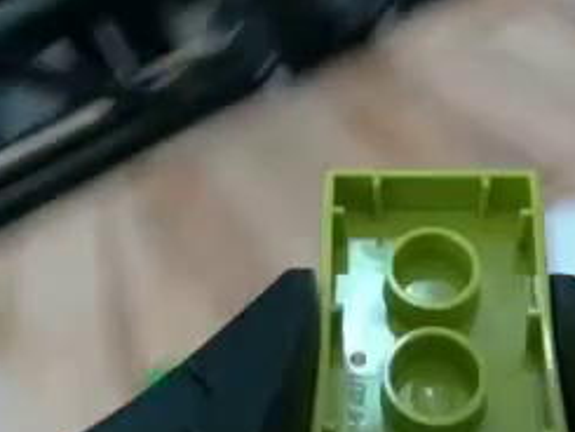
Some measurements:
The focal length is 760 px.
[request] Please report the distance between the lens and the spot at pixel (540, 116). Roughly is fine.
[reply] About 47 cm
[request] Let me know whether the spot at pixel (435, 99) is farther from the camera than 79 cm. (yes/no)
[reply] No
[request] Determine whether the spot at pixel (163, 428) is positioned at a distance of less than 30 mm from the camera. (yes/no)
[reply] No
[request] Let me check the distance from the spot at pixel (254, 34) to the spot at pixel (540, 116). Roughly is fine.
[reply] About 31 cm
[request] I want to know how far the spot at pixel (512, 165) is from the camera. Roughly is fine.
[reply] About 45 cm
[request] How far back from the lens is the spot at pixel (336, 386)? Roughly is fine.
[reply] About 9 cm
